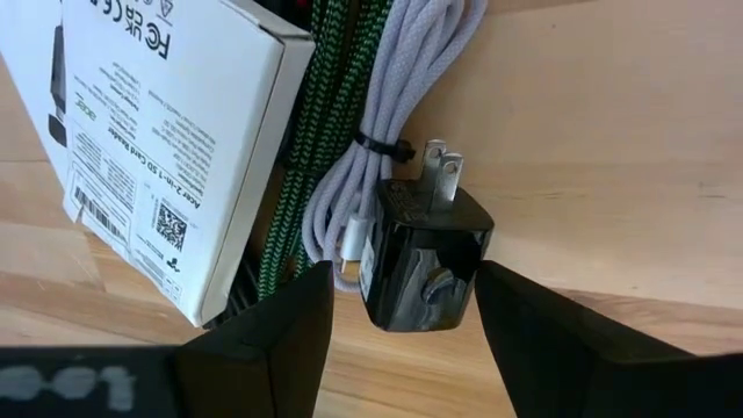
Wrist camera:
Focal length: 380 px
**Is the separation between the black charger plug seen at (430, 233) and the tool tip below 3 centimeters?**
Yes.

